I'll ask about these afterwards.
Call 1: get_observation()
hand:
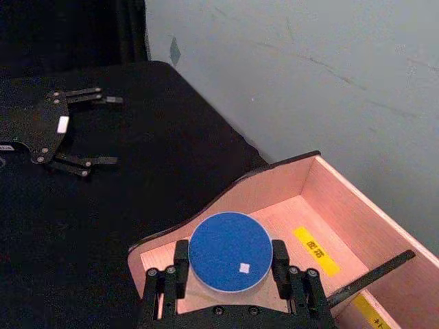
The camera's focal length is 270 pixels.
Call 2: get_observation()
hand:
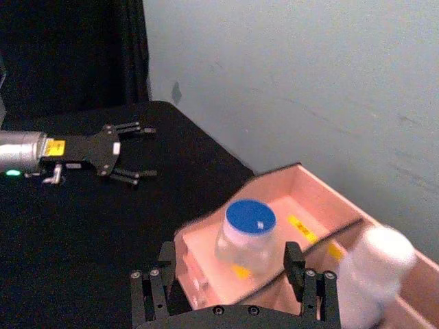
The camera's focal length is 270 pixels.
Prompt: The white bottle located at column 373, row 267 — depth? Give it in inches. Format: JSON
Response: {"result_in": 7.6}

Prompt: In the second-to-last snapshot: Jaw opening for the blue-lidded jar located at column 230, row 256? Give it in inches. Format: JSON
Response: {"result_in": 1.8}

